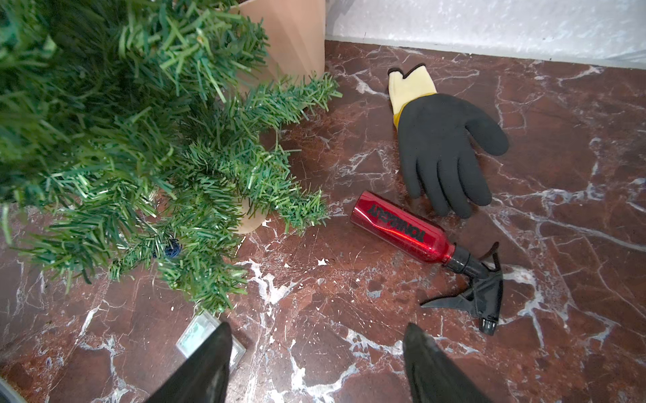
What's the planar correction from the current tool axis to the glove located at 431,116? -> 165 mm right / 46 mm up
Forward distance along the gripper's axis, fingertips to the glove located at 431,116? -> 284 mm
